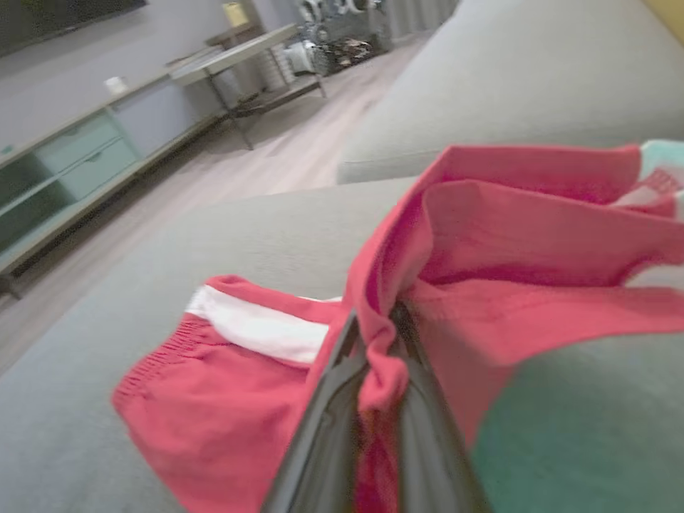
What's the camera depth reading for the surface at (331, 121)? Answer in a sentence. Its depth is about 203 cm.
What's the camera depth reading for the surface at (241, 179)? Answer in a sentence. Its depth is about 182 cm.
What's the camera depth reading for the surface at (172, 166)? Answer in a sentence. Its depth is about 258 cm.
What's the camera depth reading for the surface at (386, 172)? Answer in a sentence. Its depth is about 57 cm.
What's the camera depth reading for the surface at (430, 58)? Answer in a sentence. Its depth is about 85 cm.
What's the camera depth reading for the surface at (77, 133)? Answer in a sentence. Its depth is about 196 cm.
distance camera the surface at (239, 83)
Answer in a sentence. It's about 300 cm away.
